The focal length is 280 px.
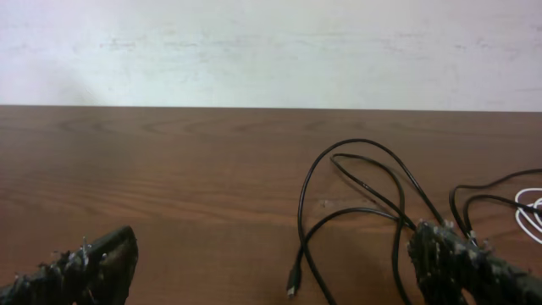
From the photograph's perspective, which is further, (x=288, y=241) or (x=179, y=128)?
(x=179, y=128)

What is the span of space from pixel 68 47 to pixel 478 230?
804mm

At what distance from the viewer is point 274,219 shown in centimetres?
32.9

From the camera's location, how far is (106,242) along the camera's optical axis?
8.0 centimetres

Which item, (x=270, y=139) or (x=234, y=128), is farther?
(x=234, y=128)

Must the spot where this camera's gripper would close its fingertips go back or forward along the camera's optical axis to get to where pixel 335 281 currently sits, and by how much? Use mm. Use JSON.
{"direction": "forward", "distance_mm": 164}

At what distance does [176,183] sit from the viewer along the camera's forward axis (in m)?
0.40

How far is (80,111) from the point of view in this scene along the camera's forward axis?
2.091 ft

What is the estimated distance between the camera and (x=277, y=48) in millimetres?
551

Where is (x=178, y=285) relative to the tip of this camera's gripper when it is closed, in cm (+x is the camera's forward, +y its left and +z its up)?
(16.5, 8.6, -9.3)

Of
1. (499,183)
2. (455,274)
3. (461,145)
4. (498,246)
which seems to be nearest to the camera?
(455,274)

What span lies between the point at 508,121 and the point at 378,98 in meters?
0.24

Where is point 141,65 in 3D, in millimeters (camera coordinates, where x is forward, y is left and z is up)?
(601, 281, 188)

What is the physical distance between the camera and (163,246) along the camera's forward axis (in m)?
0.30

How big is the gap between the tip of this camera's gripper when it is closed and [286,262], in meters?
0.20

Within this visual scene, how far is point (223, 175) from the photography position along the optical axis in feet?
1.34

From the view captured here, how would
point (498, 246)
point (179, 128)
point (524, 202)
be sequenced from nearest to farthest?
1. point (498, 246)
2. point (524, 202)
3. point (179, 128)

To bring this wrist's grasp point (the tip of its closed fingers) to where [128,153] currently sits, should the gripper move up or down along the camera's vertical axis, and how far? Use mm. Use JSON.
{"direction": "up", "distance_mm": 31}

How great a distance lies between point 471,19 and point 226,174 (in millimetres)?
510

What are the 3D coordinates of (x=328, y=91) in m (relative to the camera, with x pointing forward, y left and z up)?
(0.582, -0.126, 0.128)

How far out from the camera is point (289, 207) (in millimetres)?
345

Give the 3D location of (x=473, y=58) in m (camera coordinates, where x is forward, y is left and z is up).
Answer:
(0.518, -0.391, 0.178)

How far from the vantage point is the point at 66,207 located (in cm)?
35.8

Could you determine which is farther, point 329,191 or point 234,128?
point 234,128

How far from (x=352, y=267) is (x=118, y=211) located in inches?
11.35

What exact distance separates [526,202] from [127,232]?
446 mm

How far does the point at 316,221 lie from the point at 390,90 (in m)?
0.38
